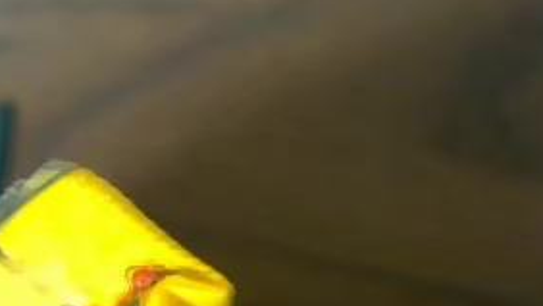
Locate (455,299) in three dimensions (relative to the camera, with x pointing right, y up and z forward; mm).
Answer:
(35, -28, 127)

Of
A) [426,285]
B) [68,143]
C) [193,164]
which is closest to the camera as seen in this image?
[426,285]

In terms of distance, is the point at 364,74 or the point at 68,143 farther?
the point at 68,143

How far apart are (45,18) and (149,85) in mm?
58

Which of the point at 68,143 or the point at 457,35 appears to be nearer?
the point at 457,35

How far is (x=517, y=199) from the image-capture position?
125 mm

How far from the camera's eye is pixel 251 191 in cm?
15.4

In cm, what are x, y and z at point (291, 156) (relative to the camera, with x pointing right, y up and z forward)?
(0.4, -0.1, 15.0)

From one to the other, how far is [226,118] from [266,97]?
0.012m

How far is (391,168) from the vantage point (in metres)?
0.138

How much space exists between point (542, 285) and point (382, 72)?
53 millimetres

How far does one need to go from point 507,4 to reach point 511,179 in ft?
0.113

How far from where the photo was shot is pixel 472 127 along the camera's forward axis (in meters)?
0.131

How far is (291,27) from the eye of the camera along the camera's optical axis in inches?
6.14

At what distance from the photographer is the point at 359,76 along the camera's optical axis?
0.145 metres

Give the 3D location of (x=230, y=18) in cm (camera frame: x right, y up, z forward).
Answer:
(-1.1, 3.5, 16.5)

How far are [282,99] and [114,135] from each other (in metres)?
0.055

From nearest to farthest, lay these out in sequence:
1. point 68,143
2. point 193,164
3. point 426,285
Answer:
point 426,285 → point 193,164 → point 68,143

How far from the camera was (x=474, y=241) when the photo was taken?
128 millimetres

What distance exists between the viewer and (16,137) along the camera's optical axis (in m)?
0.203

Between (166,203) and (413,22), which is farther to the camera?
(166,203)

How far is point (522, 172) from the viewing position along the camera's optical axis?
0.126 metres
